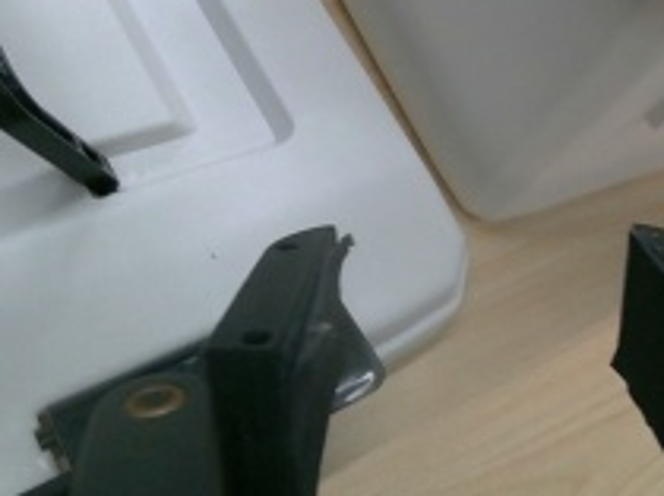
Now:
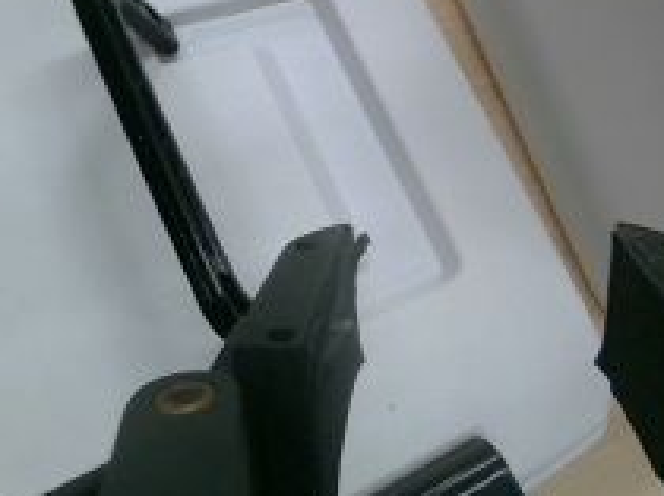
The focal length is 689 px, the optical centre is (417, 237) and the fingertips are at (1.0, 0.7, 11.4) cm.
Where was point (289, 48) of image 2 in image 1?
out of view
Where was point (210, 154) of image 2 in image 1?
[15, 13]
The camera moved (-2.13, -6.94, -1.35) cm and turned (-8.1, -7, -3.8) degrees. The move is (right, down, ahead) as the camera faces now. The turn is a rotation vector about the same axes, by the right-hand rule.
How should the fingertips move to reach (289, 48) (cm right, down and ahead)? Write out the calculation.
Same point in image 1: out of view, so can't triangulate
Depth: about 21.8 cm
Right of the camera = (x - centre x) * depth / focal length = (289 - 417) * 21.8 / 689 = -4.0 cm
Down from the camera = (y - centre y) * depth / focal length = (48 - 237) * 21.8 / 689 = -6.0 cm
Offset = (right, down, depth) - fingertips = (-4.0, -6.0, 21.8) - (1.0, 0.7, 11.4) = (-5.0, -6.7, 10.4) cm
Would the fingertips close on that exact spot? no
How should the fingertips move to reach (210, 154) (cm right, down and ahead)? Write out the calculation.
Same point in image 1: (15, 13)
Lens distortion: small
With the camera's turn undone = (15, 13) rotated by (8.1, 7, 3.8) degrees = (120, -107)
Shift in y = -107 - 154 = -261 px
Pixels from centre = -107 - 237 = -344 px
Depth = (focal length * move down - pixels from centre * move ahead) / shift = (689 * (-6.94) - (-344) * (-1.35)) / (-261) = (-4781.66 - 464.4) / (-261) = -5246.06 / (-261) = 20.1 cm
Right of the camera = (x - centre x) * depth / focal length = (210 - 417) * 20.1 / 689 = -6.0 cm
Down from the camera = (y - centre y) * depth / focal length = (154 - 237) * 20.1 / 689 = -2.4 cm
Offset = (right, down, depth) - fingertips = (-6.0, -2.4, 20.1) - (1.0, 0.7, 11.4) = (-7.0, -3.1, 8.7) cm
Would the fingertips close on that exact spot? no
